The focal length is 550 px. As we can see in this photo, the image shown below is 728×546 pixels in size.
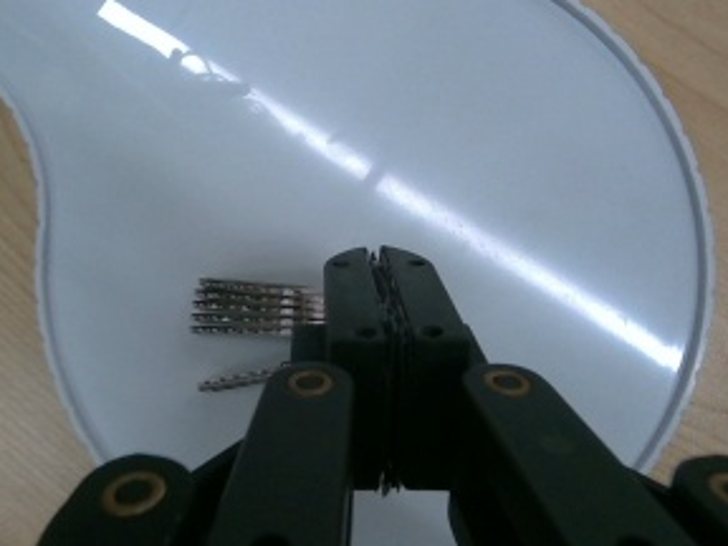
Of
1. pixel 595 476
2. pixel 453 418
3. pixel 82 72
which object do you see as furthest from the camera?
pixel 82 72

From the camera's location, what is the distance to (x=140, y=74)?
0.463ft

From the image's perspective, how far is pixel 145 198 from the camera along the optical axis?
0.462 feet

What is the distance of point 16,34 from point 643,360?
18.3cm

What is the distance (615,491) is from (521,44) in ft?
0.393

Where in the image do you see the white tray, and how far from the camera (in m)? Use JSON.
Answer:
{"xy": [501, 99], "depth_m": 0.143}

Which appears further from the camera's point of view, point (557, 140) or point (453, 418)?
point (557, 140)

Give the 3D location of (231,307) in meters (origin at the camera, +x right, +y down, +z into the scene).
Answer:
(-0.035, 0.009, 0.142)

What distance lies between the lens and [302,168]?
14.3 cm

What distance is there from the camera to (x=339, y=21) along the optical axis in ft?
0.467

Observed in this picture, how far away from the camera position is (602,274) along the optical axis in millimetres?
143

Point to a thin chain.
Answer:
(256,307)

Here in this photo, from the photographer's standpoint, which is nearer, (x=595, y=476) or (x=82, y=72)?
(x=595, y=476)

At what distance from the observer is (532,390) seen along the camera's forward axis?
0.240 feet

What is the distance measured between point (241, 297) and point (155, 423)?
0.130ft

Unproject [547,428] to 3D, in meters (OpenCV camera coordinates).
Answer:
(0.021, 0.018, 0.065)

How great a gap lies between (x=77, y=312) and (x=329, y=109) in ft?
0.279

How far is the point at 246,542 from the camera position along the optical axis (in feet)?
0.155

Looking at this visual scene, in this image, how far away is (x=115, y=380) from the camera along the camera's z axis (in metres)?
0.139
